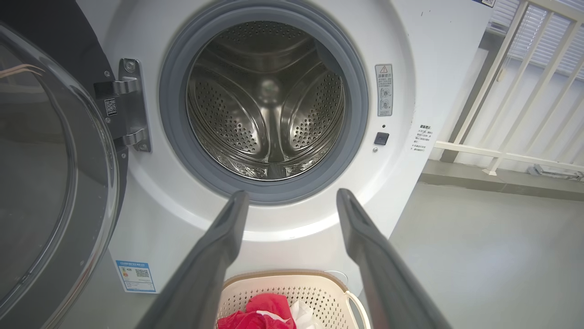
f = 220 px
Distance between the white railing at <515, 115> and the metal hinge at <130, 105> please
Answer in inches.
approximately 81.8 inches

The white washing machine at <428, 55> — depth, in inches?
approximately 12.5 inches

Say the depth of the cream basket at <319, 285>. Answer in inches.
approximately 20.7 inches

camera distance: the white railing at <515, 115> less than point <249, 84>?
no

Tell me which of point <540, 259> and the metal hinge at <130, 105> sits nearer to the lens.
the metal hinge at <130, 105>

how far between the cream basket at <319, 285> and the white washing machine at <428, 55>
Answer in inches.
approximately 19.8 inches

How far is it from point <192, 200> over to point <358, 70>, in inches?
approximately 14.5 inches

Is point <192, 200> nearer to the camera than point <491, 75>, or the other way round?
point <192, 200>

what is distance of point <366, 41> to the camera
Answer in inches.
approximately 12.5 inches

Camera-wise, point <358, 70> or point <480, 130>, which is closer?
point <358, 70>

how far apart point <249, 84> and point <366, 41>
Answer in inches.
approximately 16.9 inches

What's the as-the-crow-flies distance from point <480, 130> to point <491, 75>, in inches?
approximately 15.6 inches

